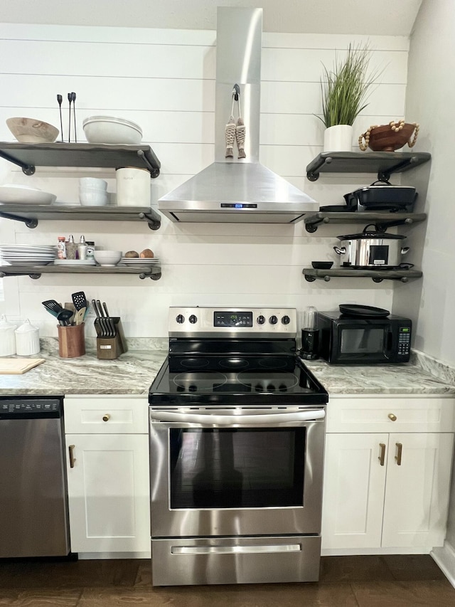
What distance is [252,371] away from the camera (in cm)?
181

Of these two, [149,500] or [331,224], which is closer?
[149,500]

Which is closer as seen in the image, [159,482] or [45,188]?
[159,482]

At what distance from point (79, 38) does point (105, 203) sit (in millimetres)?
1022

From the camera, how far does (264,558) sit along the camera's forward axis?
154 centimetres

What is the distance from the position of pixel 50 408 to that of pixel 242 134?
166cm

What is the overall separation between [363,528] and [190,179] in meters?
1.93

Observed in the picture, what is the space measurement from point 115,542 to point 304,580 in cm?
91

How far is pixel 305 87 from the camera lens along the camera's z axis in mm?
2057

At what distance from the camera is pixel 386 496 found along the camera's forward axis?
5.32 ft

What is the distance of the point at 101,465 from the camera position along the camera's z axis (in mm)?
1562

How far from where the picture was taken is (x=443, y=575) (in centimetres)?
163

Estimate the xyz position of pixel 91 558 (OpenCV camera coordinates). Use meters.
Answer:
(-0.69, 1.29, 1.68)

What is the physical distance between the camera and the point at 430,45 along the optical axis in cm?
182

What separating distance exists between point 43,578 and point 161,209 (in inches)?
72.7

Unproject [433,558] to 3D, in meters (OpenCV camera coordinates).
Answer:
(1.06, 1.31, 1.71)

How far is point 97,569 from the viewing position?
1.63 meters

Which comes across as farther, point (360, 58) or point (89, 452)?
point (360, 58)

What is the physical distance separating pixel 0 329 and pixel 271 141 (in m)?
2.00

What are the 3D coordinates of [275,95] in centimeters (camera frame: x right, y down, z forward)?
(30, -128, 206)

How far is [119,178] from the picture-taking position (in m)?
1.83
